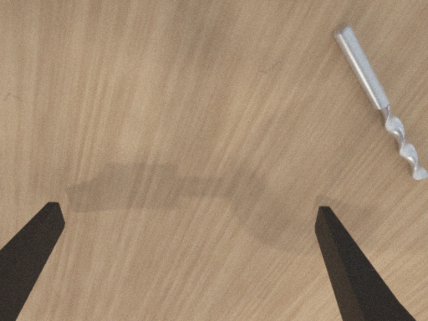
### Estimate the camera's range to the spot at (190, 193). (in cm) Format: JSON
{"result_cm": 12.5}

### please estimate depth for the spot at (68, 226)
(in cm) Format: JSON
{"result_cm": 13.6}

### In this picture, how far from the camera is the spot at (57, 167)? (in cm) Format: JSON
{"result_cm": 11.9}

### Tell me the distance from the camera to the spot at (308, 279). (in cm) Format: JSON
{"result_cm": 15.3}

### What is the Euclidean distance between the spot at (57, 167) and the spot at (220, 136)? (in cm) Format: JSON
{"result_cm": 5.8}

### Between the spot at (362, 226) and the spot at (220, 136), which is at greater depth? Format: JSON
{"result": "spot at (362, 226)"}

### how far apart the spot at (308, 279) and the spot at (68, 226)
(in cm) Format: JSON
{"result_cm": 10.5}

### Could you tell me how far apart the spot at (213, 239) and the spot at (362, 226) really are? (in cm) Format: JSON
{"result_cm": 5.9}

